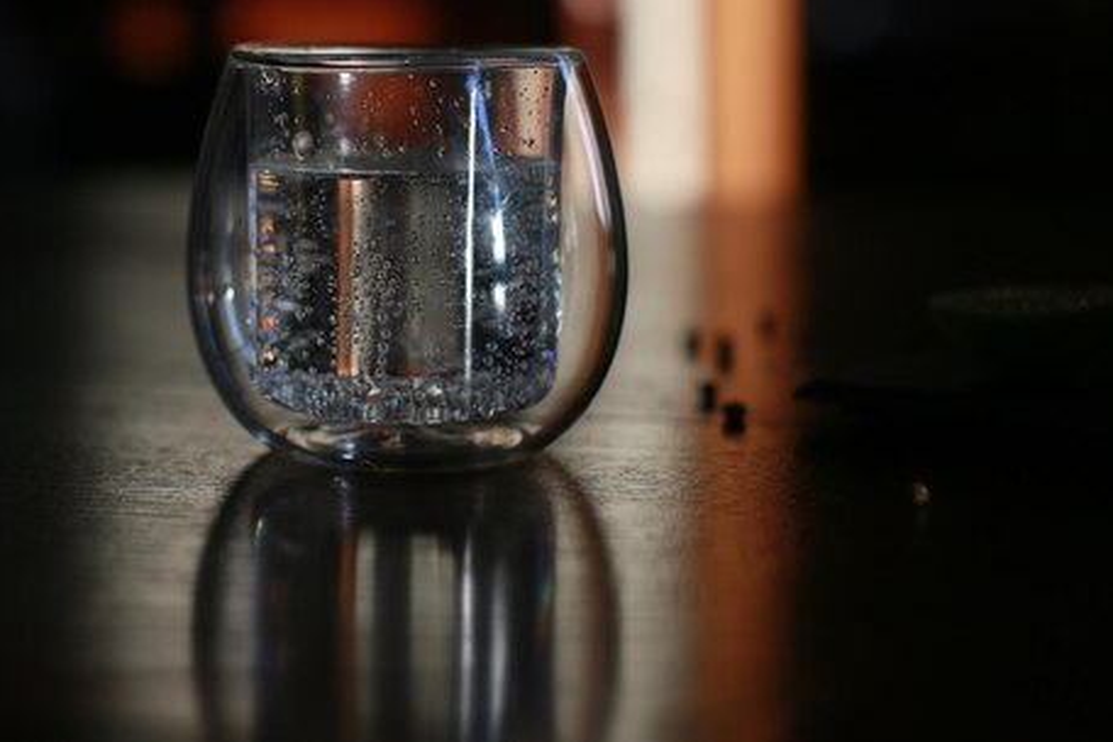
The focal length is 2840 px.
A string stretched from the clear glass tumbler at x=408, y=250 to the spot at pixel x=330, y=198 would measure 0.8 inches.
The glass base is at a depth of 23.8 inches.
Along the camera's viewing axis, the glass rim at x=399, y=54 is 23.3 inches out.
